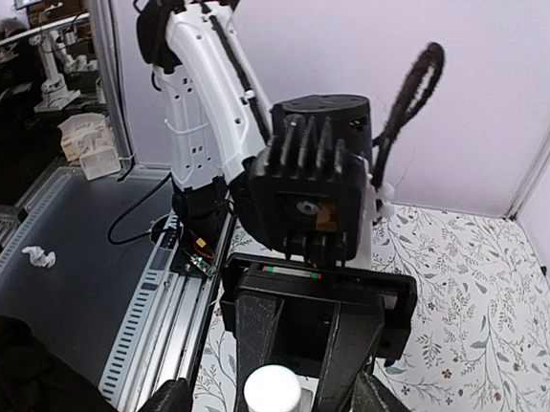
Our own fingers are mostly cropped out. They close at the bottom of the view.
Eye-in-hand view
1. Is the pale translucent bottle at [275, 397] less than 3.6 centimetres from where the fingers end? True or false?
true
